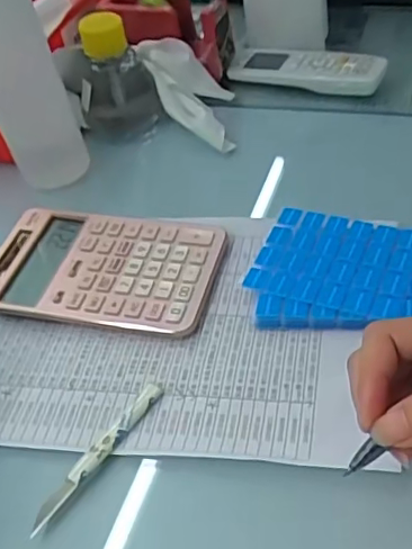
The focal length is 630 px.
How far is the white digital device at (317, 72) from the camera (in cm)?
65.0
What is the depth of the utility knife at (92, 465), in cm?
38.2
